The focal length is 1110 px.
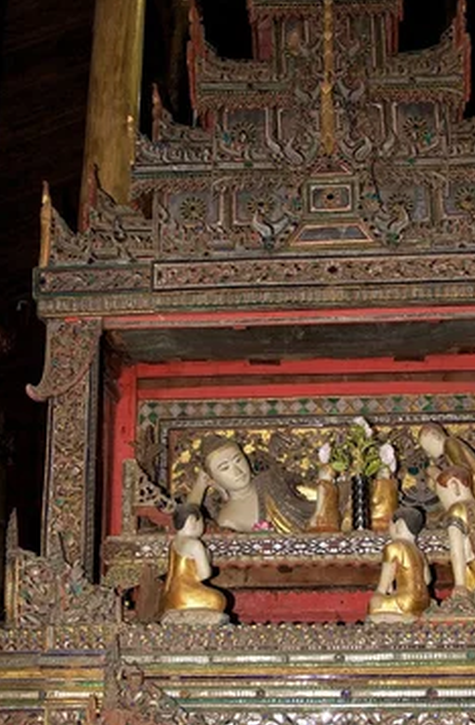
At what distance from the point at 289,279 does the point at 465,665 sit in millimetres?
2459

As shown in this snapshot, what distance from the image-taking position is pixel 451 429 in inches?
299

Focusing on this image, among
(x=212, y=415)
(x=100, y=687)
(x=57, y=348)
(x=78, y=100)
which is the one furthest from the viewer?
(x=78, y=100)

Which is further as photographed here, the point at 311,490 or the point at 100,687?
the point at 311,490

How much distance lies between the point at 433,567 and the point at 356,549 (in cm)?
82

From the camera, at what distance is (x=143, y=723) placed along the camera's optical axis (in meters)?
5.31

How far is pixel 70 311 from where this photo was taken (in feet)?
21.7

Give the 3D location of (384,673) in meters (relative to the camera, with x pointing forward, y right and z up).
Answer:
(5.55, 0.75, -1.58)

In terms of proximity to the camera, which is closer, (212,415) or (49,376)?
(49,376)

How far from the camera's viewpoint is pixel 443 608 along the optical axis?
19.0 feet

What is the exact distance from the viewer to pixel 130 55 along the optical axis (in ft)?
33.7

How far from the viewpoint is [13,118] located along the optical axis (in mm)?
14429

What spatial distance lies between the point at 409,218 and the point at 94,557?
276cm

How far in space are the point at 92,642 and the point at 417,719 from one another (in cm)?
170

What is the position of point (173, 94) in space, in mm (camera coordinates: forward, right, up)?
(14822, -837, 3533)

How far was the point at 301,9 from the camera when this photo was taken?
25.2ft

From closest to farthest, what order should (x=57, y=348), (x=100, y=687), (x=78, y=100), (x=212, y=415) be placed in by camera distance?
1. (x=100, y=687)
2. (x=57, y=348)
3. (x=212, y=415)
4. (x=78, y=100)

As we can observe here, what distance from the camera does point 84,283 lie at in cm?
666

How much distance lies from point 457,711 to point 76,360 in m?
2.91

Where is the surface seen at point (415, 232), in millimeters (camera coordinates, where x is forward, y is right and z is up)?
(6701, 1078, 788)

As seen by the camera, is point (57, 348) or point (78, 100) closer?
point (57, 348)

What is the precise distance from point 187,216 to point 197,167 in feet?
1.15

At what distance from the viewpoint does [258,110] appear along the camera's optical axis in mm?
7469
